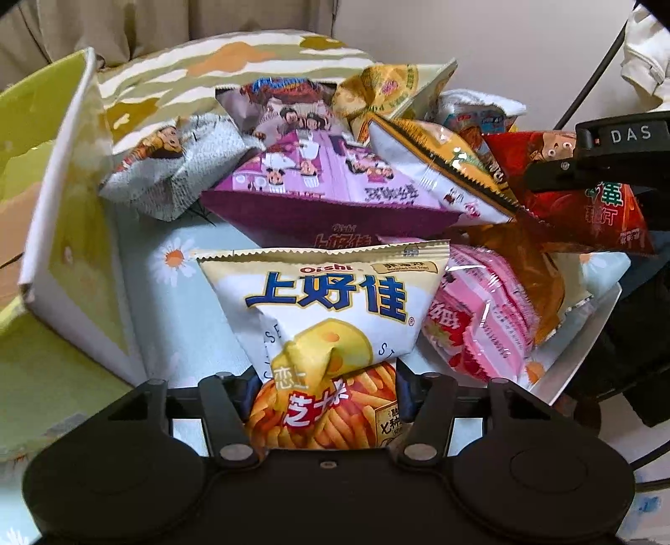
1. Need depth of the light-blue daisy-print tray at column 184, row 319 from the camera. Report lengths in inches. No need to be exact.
I'd say 7 in.
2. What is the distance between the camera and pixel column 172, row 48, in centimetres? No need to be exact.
72 cm.
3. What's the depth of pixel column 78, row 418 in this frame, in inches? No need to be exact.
The camera is 3 in from pixel column 78, row 418.
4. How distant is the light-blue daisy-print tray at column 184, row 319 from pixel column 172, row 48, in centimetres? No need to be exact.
Estimated: 109 cm.
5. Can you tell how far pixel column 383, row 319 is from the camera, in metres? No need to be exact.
0.11 m or so.
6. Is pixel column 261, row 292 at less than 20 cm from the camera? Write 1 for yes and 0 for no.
1
